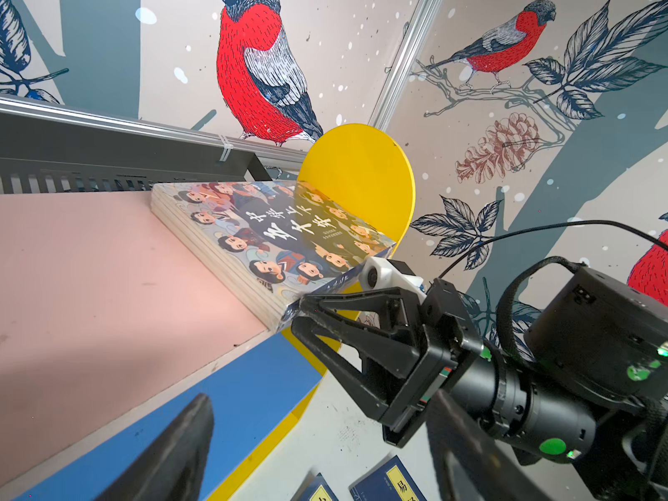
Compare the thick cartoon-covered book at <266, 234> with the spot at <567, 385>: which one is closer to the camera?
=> spot at <567, 385>
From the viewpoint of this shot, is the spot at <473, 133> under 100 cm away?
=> yes
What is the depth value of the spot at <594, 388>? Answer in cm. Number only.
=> 17.6
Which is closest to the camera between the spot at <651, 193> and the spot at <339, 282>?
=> spot at <339, 282>
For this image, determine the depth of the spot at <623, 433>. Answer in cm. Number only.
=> 19.1
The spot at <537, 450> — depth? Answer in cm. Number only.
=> 19.6
